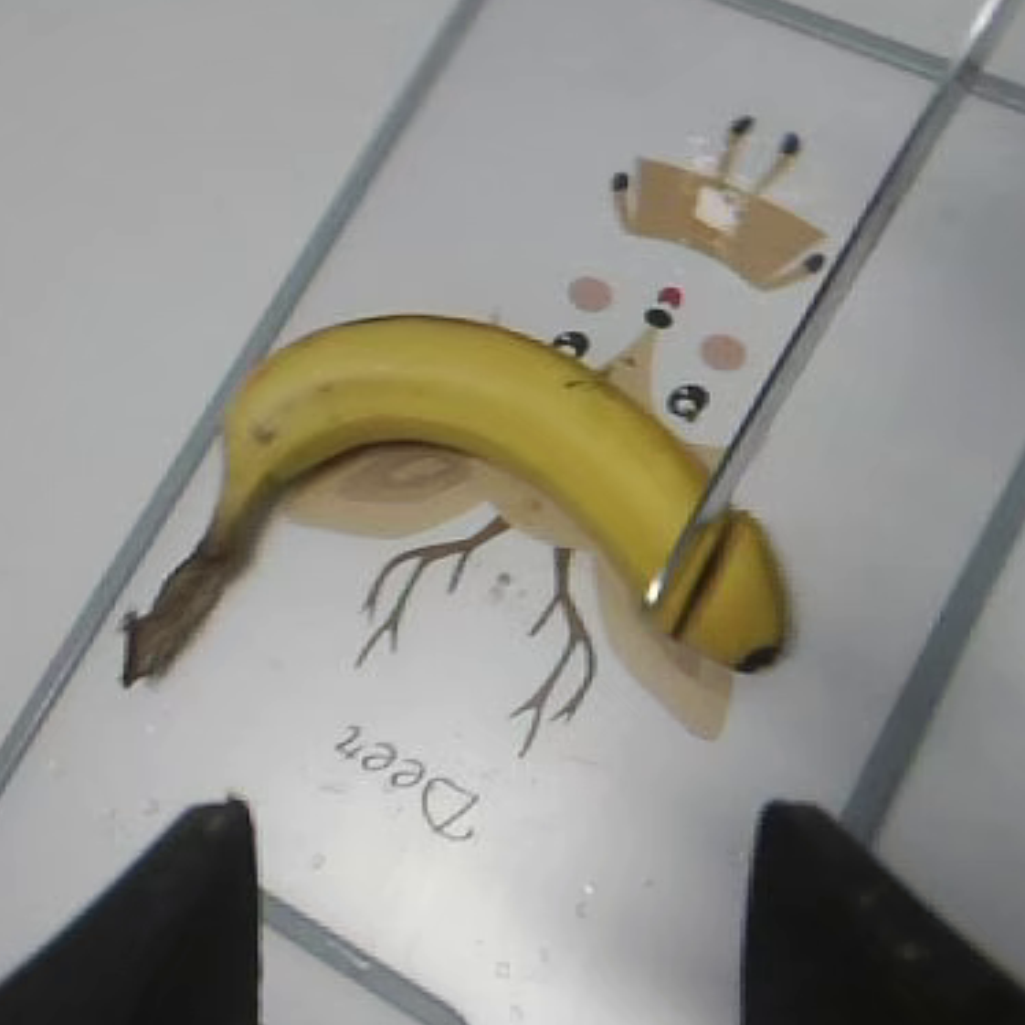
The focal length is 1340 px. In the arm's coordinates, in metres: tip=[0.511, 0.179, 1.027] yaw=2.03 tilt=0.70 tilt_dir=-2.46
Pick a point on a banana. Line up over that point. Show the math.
Banana: at (467, 428)
Going straight down, the gripper lands at: (655, 970)
Error right in the image ≈ -0.043 m
Error up in the image ≈ 0.136 m
Image right, in the arm's axes = (cos(yaw), sin(yaw)) = (cos(2.03), sin(2.03)) = (-0.443, 0.896)
Image up, in the arm's axes = (-sin(yaw), cos(yaw)) = (-0.896, -0.443)
Move = error right × image right + error up × image up = -0.043 × (-0.443, 0.896) + 0.136 × (-0.896, -0.443) = (-0.103, -0.099) m
New position = tip + move = (0.511, 0.179) + (-0.103, -0.099) = (0.408, 0.080) m
Distance to move = √((-0.103)² + (-0.099)²) = 0.143 m
Already lined up (within 0.02 m)? 0.143 ≥ 0.02, so no
